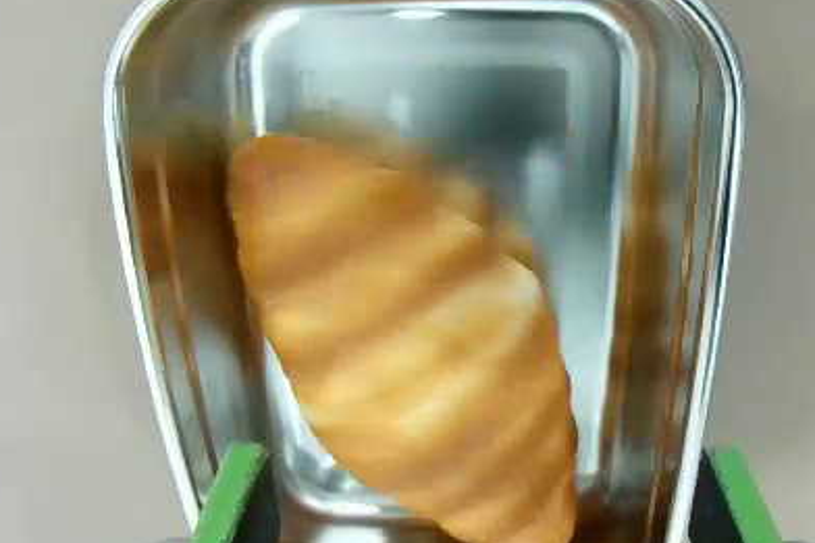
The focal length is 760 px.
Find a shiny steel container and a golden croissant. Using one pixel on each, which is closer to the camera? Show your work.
Shiny steel container: at (697, 227), depth ≈ 15.6 cm
Golden croissant: at (406, 340), depth ≈ 17.6 cm
Comparison: 15.6 < 17.6
Closer: shiny steel container
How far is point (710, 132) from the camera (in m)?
0.147
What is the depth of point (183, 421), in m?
0.172
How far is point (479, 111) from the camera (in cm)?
19.2
